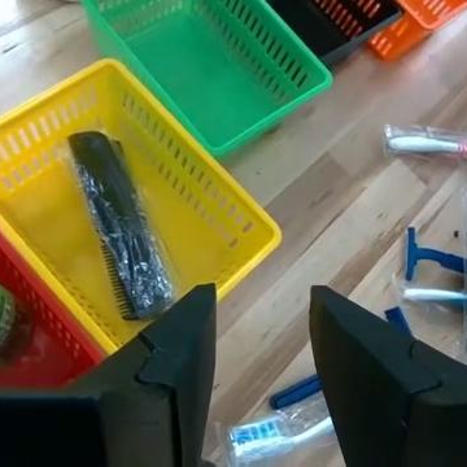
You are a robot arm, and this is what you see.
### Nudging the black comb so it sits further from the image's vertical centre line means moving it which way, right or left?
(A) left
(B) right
(A)

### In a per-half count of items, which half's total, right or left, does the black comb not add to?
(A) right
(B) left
(A)

